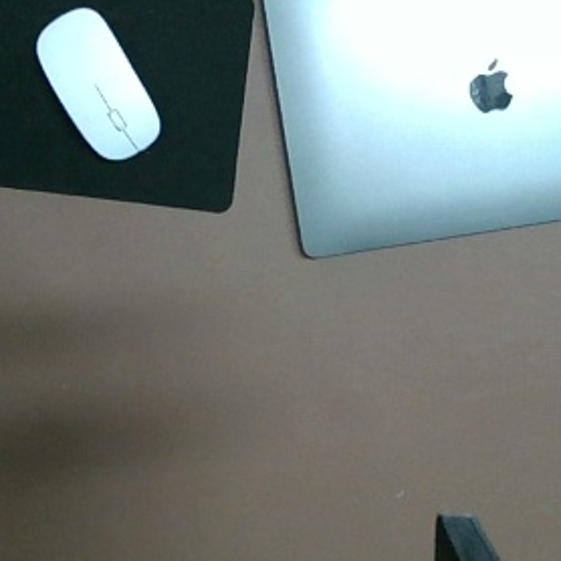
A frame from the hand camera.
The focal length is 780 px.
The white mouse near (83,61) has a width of 5.5 cm.
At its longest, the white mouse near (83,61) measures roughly 11.2 cm.
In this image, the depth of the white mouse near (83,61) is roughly 56.3 cm.
